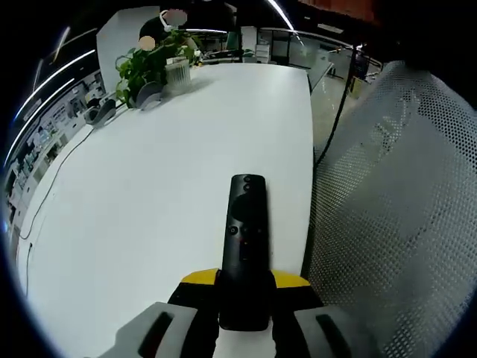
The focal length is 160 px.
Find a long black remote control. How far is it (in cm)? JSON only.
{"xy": [246, 279], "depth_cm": 9.9}
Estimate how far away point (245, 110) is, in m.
0.31
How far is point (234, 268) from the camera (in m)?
0.10
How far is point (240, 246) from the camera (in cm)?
11.3
